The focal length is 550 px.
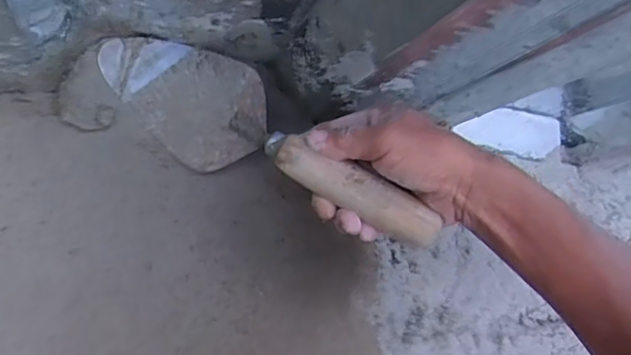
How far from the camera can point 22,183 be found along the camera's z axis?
0.39m

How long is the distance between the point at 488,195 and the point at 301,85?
0.18 metres

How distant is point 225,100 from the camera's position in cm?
43.4

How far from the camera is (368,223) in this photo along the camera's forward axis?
0.38m

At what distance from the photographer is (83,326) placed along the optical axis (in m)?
0.39

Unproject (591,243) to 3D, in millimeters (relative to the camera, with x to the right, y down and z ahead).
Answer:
(171, 41, 340)

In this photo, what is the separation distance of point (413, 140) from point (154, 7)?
202 millimetres

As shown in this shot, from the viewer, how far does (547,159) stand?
0.60 m

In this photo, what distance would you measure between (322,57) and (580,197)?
0.38 m

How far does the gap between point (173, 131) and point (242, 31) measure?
94 mm

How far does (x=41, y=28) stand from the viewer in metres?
0.35

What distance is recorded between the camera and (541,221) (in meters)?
0.35

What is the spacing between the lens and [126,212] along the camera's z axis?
409 millimetres

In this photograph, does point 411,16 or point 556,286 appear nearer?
point 411,16

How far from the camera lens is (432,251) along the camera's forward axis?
0.52 meters

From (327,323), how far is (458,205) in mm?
156

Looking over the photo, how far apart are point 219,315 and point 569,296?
24.7cm

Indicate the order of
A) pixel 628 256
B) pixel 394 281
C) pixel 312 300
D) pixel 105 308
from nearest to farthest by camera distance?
pixel 628 256, pixel 105 308, pixel 312 300, pixel 394 281

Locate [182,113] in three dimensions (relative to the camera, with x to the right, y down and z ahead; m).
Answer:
(-0.104, -0.050, 0.430)

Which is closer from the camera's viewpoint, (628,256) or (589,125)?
(628,256)

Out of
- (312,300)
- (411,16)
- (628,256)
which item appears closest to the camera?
(411,16)

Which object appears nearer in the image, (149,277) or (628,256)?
(628,256)

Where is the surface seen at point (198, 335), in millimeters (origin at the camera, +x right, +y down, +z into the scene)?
(-88, 119, 413)
